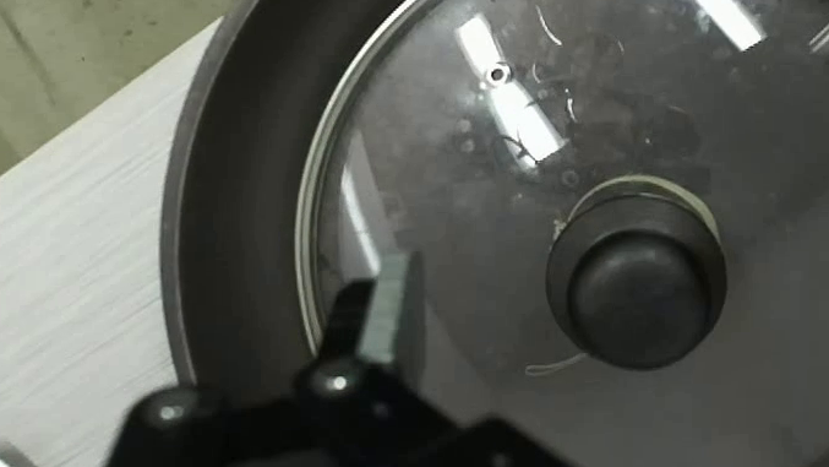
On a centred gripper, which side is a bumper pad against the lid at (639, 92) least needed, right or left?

left

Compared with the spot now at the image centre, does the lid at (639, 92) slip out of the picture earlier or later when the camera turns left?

earlier

